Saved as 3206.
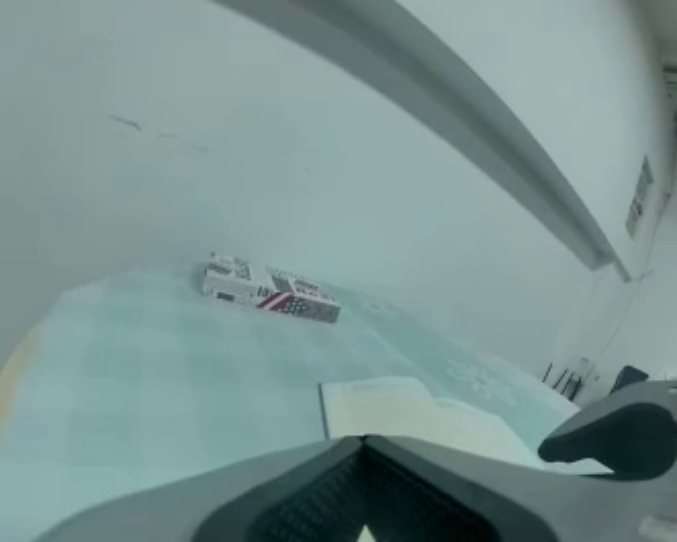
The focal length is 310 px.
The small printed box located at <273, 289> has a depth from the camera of 0.541 m.
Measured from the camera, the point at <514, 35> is 0.796 m away.
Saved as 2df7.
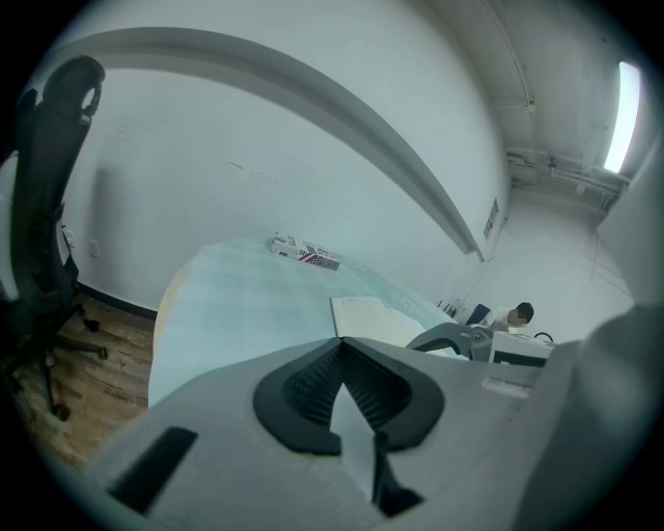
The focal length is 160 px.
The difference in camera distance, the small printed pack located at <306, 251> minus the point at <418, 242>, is -0.746 m.
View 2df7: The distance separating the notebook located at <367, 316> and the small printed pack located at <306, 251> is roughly 0.307 m.
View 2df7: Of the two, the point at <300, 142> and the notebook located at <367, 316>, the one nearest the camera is the notebook located at <367, 316>.
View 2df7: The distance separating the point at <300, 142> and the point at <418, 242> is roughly 1.185 m.
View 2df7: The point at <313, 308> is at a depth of 0.304 m.
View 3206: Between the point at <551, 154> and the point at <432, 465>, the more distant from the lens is the point at <551, 154>.
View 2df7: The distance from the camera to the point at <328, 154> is 0.721 m.
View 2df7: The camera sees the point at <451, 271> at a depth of 1.821 m.
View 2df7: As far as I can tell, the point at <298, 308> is 0.280 m from the camera.
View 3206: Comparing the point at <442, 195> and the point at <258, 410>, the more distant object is the point at <442, 195>.
